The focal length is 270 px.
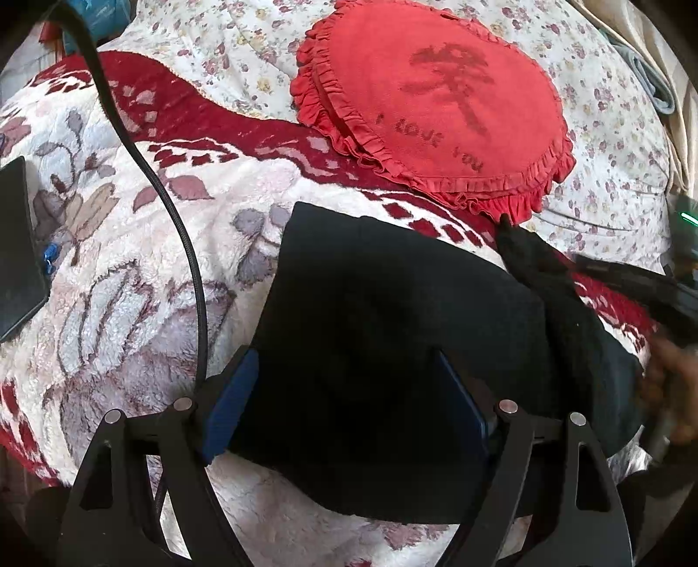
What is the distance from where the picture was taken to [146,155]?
209 millimetres

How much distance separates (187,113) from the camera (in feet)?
0.821

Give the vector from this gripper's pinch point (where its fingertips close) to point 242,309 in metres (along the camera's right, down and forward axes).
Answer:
(-0.058, -0.021, 0.012)

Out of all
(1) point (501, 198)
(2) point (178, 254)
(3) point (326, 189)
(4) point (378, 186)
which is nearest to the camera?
(2) point (178, 254)

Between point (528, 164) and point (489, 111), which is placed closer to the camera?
point (489, 111)

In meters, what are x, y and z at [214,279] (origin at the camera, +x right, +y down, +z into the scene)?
(-0.073, -0.004, 0.137)

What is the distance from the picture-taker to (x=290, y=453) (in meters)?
0.101

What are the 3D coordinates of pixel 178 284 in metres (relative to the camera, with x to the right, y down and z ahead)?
(-0.092, -0.001, 0.128)

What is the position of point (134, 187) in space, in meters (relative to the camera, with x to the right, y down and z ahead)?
(-0.193, -0.090, 0.176)

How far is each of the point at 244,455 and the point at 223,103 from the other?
43.1cm

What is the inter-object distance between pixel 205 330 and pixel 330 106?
0.904 feet

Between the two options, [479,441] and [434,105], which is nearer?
[479,441]

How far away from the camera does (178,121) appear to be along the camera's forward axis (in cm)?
24.2

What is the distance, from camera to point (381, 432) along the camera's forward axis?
107 millimetres

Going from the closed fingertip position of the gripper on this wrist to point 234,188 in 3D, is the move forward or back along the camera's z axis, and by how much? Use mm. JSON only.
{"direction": "forward", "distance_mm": 57}

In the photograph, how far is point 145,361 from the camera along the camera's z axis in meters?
0.106

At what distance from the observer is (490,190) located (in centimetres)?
28.6

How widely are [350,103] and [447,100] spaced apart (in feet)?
0.359

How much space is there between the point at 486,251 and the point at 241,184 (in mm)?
238

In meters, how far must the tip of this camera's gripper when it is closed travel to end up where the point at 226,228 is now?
0.105

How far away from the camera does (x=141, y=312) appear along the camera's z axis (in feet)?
0.398

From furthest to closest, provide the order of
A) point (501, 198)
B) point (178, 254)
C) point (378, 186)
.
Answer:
1. point (501, 198)
2. point (378, 186)
3. point (178, 254)

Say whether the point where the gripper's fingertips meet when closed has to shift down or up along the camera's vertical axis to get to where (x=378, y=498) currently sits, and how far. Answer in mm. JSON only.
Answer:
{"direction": "down", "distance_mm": 64}

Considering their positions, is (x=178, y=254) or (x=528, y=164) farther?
(x=528, y=164)

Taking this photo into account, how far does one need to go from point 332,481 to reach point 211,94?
1.565 ft

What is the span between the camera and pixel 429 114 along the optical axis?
240mm

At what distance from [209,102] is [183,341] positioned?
0.345 m
